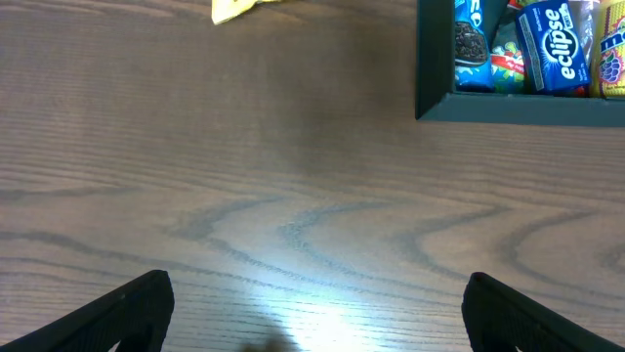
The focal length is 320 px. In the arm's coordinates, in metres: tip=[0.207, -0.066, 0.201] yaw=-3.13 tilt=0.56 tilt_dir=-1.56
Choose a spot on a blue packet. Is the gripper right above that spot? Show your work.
Blue packet: pixel (557, 67)
Spot straight below the gripper: (313, 233)
Offset right in the image ≈ 0.199 m
Offset up in the image ≈ 0.142 m
Image right, in the arm's axes = (cos(yaw), sin(yaw)) = (cos(-3.13), sin(-3.13)) = (-1.000, -0.012)
Image up, in the arm's axes = (-sin(yaw), cos(yaw)) = (0.012, -1.000)
Move = offset right · image right + offset up · image up = 0.199 · (-1.000, -0.012) + 0.142 · (0.012, -1.000) = (-0.197, -0.144) m
New position = tip + move = (0.207, -0.066) + (-0.197, -0.144) = (0.010, -0.210) m
Distance to move = √((-0.197)² + (-0.144)²) = 0.244 m
Lined up (within 0.02 m)? 0.244 ≥ 0.02, so no
